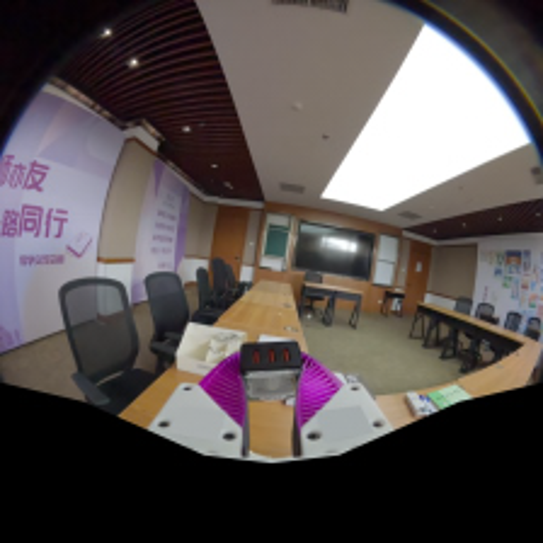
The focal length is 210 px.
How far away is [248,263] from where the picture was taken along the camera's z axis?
5.928 metres

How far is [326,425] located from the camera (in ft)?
0.212

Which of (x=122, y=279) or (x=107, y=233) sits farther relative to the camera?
(x=122, y=279)

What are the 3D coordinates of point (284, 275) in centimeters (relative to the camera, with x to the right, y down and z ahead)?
(35.7, 12.1, 580.9)

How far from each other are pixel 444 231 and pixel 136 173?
23.399ft

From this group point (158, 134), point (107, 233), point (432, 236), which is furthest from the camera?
point (432, 236)

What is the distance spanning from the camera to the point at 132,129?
183.8cm

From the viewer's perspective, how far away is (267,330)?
1.142 meters

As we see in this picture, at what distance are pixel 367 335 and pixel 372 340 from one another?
24.2cm

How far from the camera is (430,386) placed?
1620mm

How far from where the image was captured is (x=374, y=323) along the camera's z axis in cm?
445.1

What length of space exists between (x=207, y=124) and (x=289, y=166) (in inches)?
58.05

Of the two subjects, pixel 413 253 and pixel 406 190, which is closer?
pixel 406 190

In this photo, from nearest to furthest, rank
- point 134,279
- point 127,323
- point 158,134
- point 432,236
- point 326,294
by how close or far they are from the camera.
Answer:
point 127,323
point 158,134
point 134,279
point 326,294
point 432,236

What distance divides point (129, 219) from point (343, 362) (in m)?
3.426

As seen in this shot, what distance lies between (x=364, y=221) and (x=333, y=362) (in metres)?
4.614

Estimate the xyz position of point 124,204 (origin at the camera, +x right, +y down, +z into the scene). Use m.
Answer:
(-1.968, -0.882, 2.229)

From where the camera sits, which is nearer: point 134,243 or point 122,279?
point 122,279

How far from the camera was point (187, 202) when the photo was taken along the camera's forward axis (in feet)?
14.788

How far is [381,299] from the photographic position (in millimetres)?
5775

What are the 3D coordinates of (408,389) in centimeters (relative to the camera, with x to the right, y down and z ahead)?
(149.7, 129.7, 166.7)

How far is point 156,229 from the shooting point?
3.411 m

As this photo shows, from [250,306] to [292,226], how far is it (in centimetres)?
442.5
